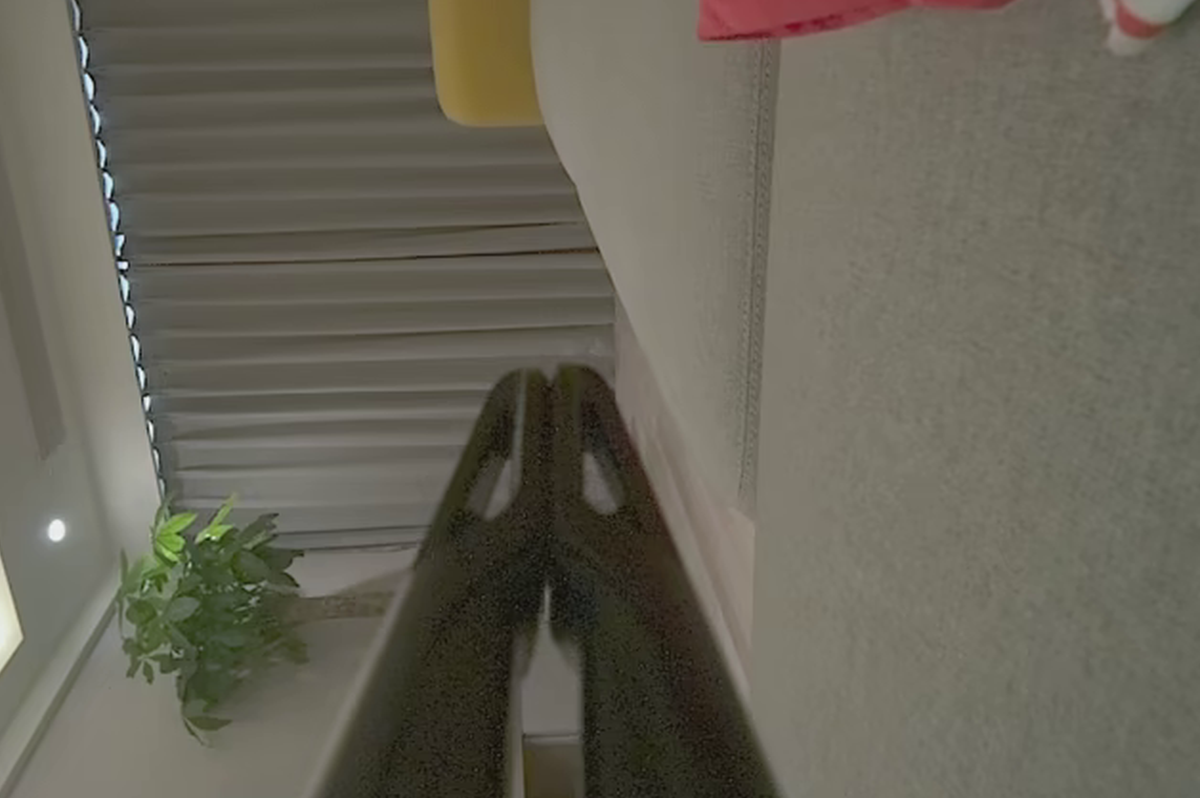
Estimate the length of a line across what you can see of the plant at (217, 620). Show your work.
Actual size ≈ 59.0 cm
Opposite edges: (120, 628), (288, 615)
Size in pixels = √((288 − 120)² + (628 − 615)²) = 169 px
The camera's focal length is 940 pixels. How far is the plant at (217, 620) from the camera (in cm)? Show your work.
Distance = focal length × actual size ÷ size in pixels = 940 × 59.0 ÷ 169 = 328.2 cm
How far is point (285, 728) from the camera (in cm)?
328.8
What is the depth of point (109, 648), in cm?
376.0
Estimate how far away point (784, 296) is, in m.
0.374
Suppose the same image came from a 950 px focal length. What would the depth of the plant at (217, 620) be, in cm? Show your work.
Distance = focal length × actual size ÷ size in pixels = 950 × 59.0 ÷ 169 = 331.7 cm
